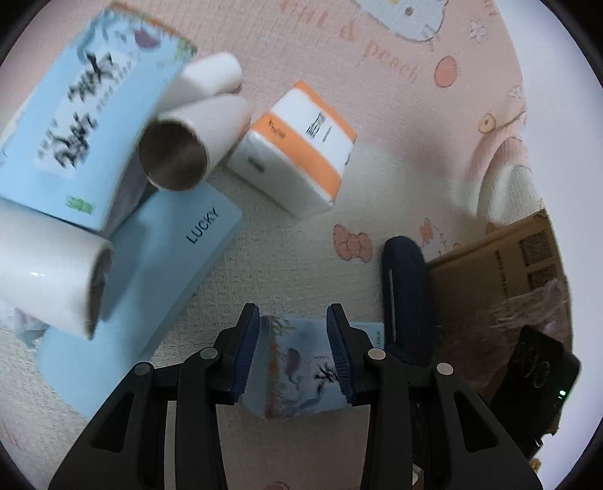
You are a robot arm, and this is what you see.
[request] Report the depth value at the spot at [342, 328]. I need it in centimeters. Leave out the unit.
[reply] 9.5
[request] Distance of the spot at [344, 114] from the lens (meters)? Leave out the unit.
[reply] 0.248
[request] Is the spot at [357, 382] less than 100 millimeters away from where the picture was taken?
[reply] Yes.
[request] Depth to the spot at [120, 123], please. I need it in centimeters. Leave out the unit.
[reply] 6.1
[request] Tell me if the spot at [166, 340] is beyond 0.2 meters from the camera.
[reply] No.
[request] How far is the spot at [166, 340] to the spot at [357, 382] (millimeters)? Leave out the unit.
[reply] 111
